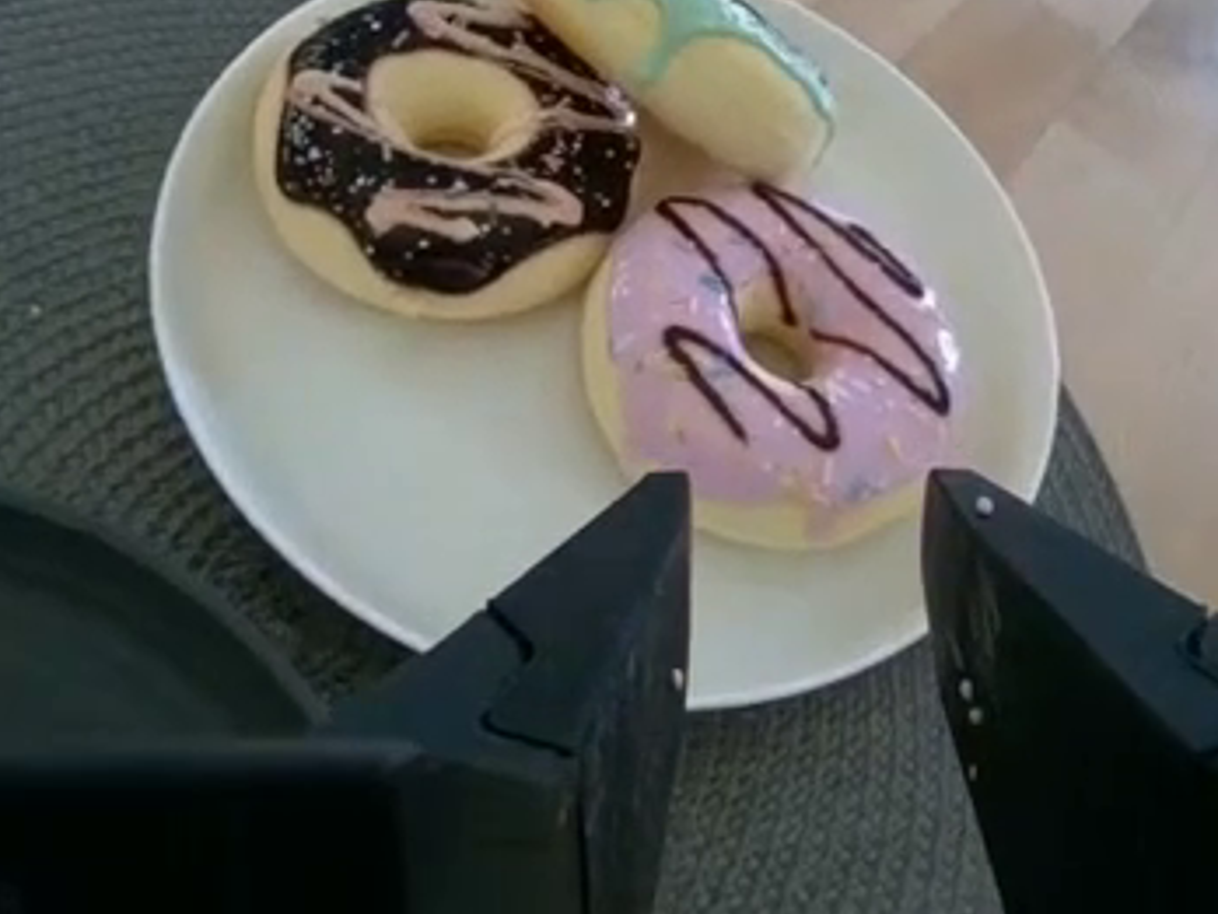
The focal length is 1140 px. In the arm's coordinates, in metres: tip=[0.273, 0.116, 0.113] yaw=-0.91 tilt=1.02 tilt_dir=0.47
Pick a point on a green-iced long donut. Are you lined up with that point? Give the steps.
Green-iced long donut: at (680, 36)
Where the gripper would land if lowered straight down: (580, 818)
Gap right in the image ≈ -0.002 m
Gap up in the image ≈ 0.129 m
Image right, in the arm's axes = (cos(yaw), sin(yaw)) = (cos(-0.91), sin(-0.91)) = (0.614, -0.790)
Image up, in the arm's axes = (-sin(yaw), cos(yaw)) = (0.790, 0.614)
Move = gap right × image right + gap up × image up = -0.002 × (0.614, -0.790) + 0.129 × (0.790, 0.614) = (0.101, 0.081) m
Target = tip + move = (0.273, 0.116) + (0.101, 0.081) = (0.374, 0.197) m
Length of the move = √(0.101² + 0.081²) = 0.129 m
Lined up (within 0.02 m)? 0.129 ≥ 0.02, so no
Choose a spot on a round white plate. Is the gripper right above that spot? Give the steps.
Round white plate: at (365, 478)
Where the gripper would land if lowered straight down: (580, 818)
Gap right in the image ≈ -0.047 m
Gap up in the image ≈ 0.055 m
Image right, in the arm's axes = (cos(yaw), sin(yaw)) = (cos(-0.91), sin(-0.91)) = (0.614, -0.790)
Image up, in the arm's axes = (-sin(yaw), cos(yaw)) = (0.790, 0.614)
Move = gap right × image right + gap up × image up = -0.047 × (0.614, -0.790) + 0.055 × (0.790, 0.614) = (0.015, 0.071) m
Target = tip + move = (0.273, 0.116) + (0.015, 0.071) = (0.288, 0.187) m
Length of the move = √(0.015² + 0.071²) = 0.073 m
Lined up (within 0.02 m)? 0.073 ≥ 0.02, so no
